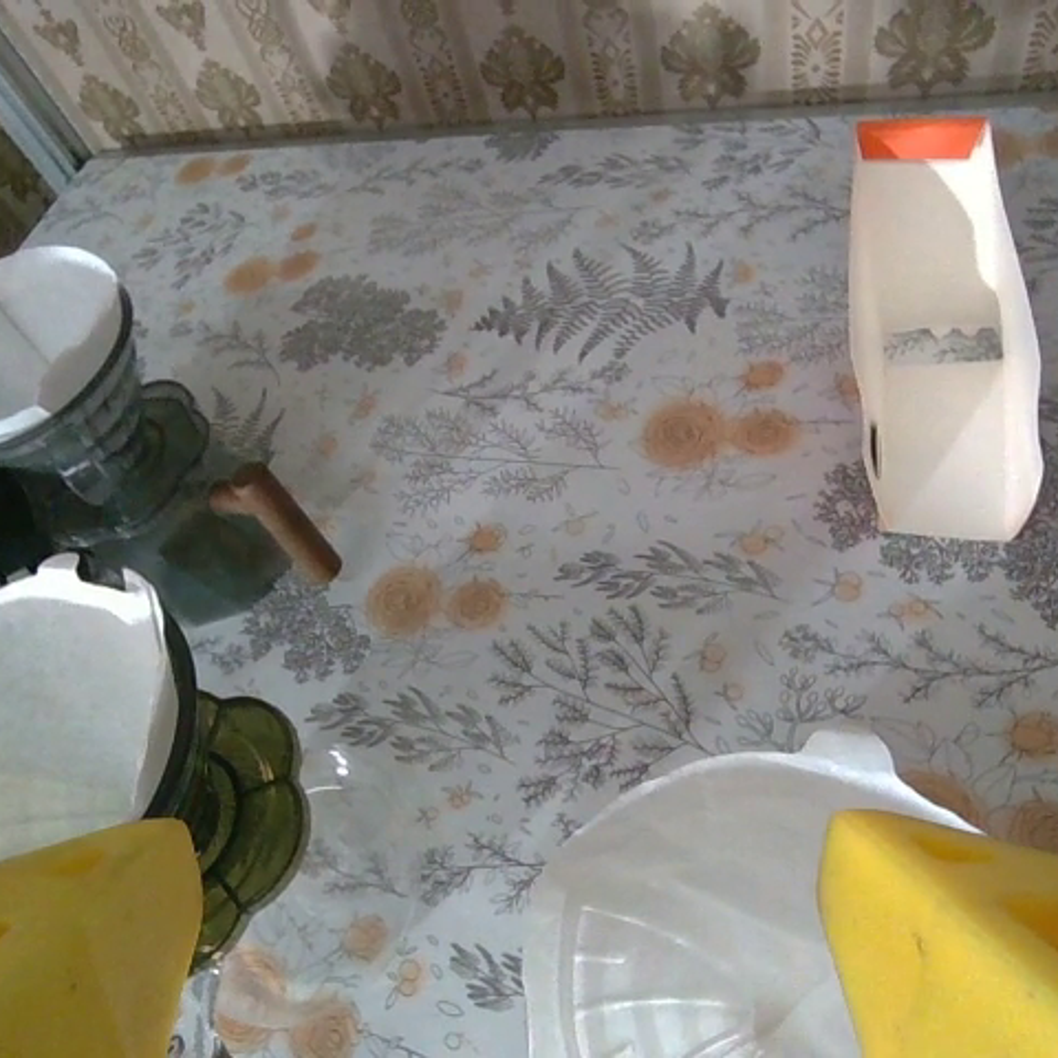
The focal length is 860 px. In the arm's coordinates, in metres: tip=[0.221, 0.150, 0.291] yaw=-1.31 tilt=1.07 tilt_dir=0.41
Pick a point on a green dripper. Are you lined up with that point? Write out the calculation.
Green dripper: pixel (5, 739)
Going straight down, the gripper lands at: (676, 1006)
Gap right in the image ≈ -0.192 m
Gap up in the image ≈ 0.077 m
Image right, in the arm's axes = (cos(yaw), sin(yaw)) = (cos(-1.31), sin(-1.31)) = (0.258, -0.966)
Image up, in the arm's axes = (-sin(yaw), cos(yaw)) = (0.966, 0.258)
Move = gap right · image right + gap up · image up = -0.192 · (0.258, -0.966) + 0.077 · (0.966, 0.258) = (0.025, 0.205) m
Goal = tip + move = (0.221, 0.150) + (0.025, 0.205) = (0.246, 0.355) m
Distance to move = √(0.025² + 0.205²) = 0.207 m
Lined up (within 0.02 m)? 0.207 ≥ 0.02, so no
